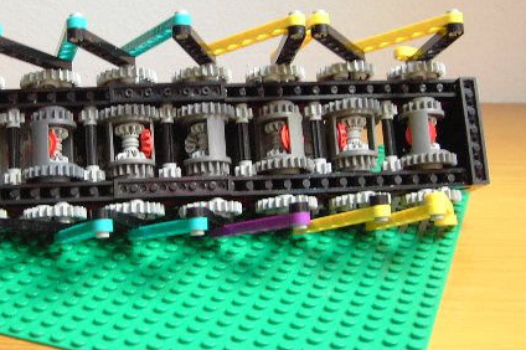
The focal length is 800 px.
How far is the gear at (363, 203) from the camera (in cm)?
33.9
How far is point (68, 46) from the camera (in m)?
0.32
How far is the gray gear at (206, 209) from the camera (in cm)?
33.3
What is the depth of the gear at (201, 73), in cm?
34.5
